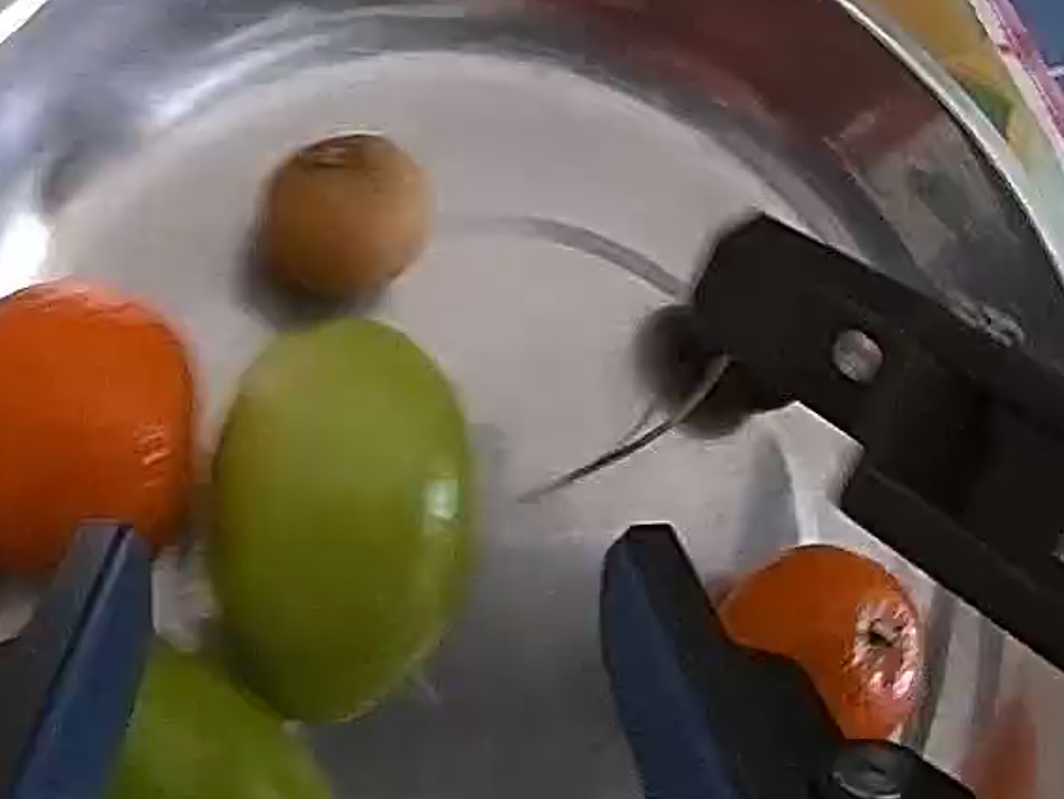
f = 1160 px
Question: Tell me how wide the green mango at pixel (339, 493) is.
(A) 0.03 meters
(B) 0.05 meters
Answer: (A) 0.03 meters

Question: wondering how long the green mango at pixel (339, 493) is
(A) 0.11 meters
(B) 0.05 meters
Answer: (B) 0.05 meters

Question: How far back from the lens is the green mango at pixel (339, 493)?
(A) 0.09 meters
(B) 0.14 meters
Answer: (B) 0.14 meters

